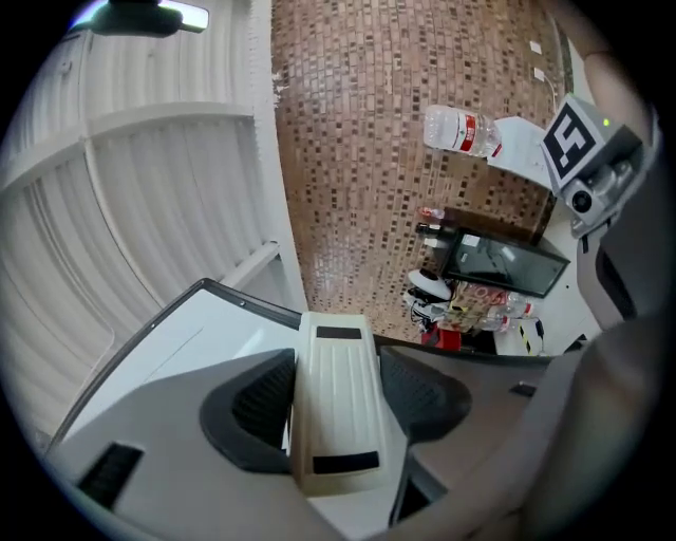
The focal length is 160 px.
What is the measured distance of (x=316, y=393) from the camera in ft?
0.257

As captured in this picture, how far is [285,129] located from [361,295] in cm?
199.2

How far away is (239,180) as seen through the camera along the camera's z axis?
1408mm

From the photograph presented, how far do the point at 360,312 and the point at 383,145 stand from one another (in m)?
2.011

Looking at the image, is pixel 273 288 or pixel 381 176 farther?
pixel 273 288

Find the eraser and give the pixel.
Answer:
[337,396]

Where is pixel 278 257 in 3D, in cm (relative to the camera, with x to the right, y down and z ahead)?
(-90.2, -16.2, 232.3)

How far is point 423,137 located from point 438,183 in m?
0.368

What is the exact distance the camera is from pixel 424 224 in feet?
4.186

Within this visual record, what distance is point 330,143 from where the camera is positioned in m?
1.111

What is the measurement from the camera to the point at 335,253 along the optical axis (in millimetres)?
1778

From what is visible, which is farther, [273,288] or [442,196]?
[273,288]

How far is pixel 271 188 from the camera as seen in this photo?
1497 mm

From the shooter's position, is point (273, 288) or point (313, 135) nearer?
point (313, 135)

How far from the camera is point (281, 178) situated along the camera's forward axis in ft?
4.593

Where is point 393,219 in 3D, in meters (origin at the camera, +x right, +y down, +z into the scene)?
(0.494, -0.437, 1.353)

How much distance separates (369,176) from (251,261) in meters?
1.603

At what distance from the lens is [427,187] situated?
3.615ft
